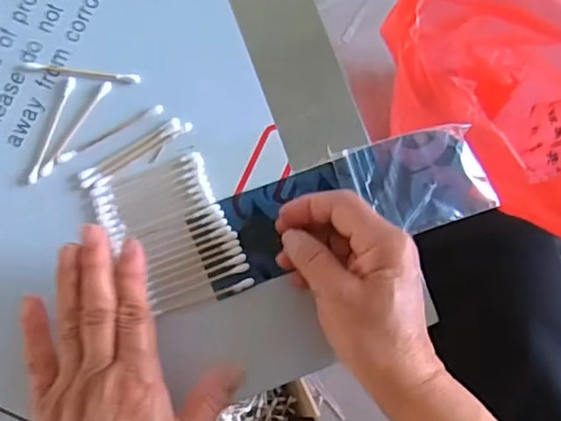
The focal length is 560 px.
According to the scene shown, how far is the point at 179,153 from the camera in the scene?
1.213 ft

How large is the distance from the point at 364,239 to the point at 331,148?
9.4 centimetres

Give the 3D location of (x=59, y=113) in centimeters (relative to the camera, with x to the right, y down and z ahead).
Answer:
(-14.5, -6.3, 36.8)

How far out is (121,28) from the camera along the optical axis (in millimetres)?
378

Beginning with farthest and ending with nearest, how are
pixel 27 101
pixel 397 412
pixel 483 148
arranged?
pixel 483 148, pixel 27 101, pixel 397 412

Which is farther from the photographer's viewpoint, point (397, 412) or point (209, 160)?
point (209, 160)

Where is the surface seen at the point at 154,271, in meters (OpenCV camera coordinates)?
(-0.080, 0.039, 0.357)

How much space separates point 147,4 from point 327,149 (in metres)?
0.157

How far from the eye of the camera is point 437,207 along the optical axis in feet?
1.240

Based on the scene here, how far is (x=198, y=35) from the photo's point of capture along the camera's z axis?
38.1 centimetres

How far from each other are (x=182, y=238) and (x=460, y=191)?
7.46 inches

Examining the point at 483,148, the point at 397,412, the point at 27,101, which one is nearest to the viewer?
the point at 397,412

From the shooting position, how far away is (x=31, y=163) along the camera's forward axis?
1.186ft

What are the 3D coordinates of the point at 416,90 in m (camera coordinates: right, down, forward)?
(0.144, -0.126, 0.594)

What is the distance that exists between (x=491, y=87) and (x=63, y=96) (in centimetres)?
66.1

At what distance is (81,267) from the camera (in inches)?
12.56

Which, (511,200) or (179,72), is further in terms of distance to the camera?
(511,200)

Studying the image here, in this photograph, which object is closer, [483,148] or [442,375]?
[442,375]

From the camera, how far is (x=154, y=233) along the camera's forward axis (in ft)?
1.180

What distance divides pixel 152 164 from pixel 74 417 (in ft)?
0.520

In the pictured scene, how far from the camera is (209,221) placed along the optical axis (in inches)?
14.36

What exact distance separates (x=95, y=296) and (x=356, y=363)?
148 mm

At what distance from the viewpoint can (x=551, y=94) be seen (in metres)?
0.821
